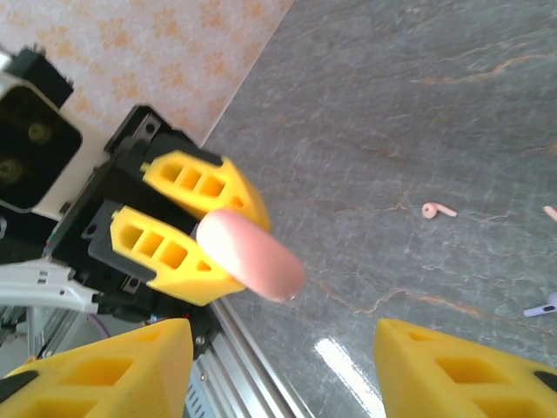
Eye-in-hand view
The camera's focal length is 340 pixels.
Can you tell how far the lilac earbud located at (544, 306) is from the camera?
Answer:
264 millimeters
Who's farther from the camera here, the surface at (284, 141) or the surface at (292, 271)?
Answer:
The surface at (284, 141)
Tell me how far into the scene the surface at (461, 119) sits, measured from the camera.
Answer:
371 millimeters
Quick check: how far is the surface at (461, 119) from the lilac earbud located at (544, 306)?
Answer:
204 millimeters
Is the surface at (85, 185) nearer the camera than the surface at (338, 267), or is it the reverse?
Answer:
The surface at (85, 185)
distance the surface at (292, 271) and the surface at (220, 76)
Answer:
705 millimeters
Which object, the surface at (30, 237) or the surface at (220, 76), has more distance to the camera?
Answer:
The surface at (220, 76)
